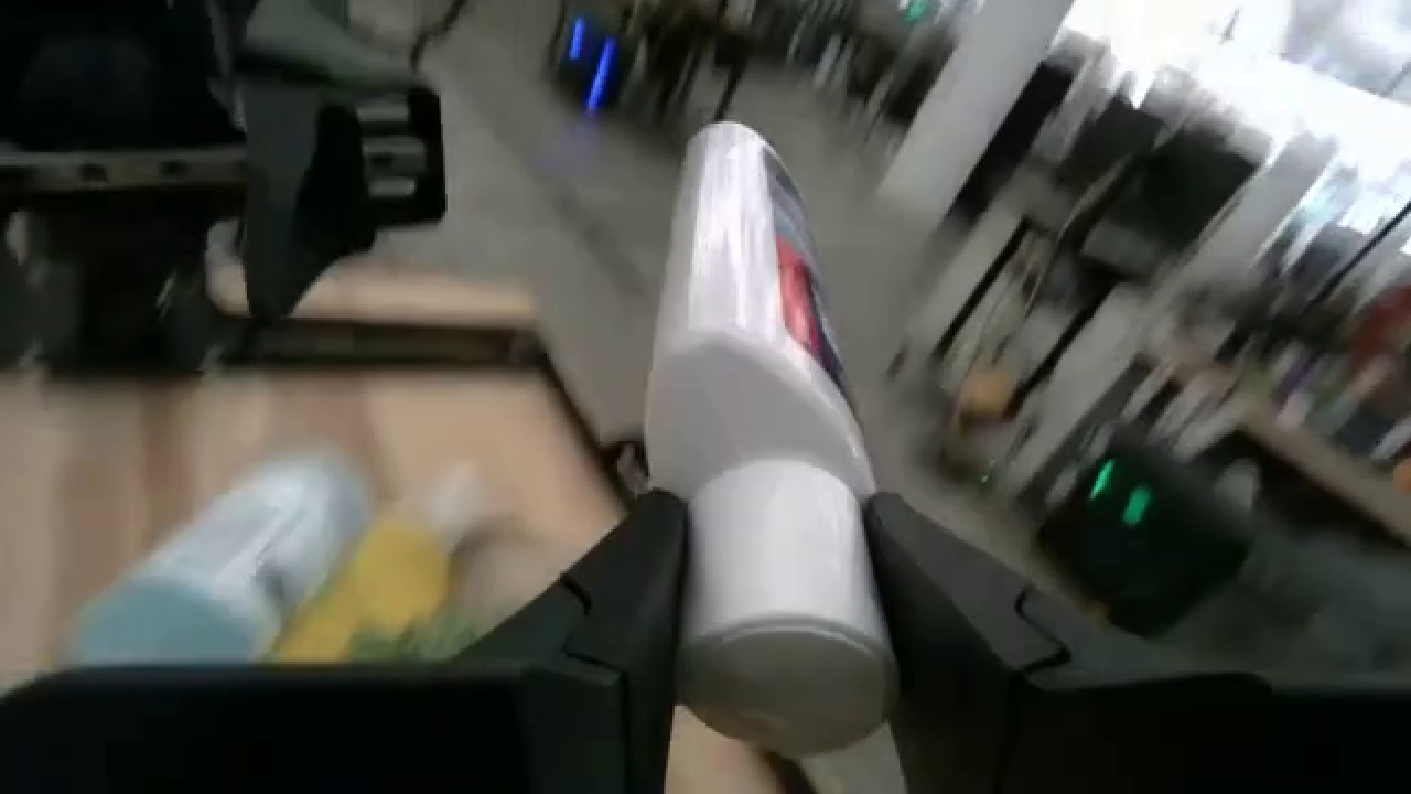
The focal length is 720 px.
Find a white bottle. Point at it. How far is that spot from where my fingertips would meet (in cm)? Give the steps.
Where the fingertips would meet: at (775, 522), depth ~ 10.9 cm
White bottle: at (757, 453), depth ~ 10.0 cm
Ahead = object depth - fingertip depth = 10.0 - 10.9 = -0.9 cm
Right of the fingertips ~ -0.3 cm
Down from the fingertips ~ -1.1 cm
Total distance = sqrt(ahead**2 + right**2 + down**2) = sqrt((-0.9)**2 + (-0.3)**2 + (-1.1)**2) = 1.5 cm
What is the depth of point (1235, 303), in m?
2.67
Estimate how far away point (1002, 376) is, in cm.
359.6
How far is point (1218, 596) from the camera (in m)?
2.95
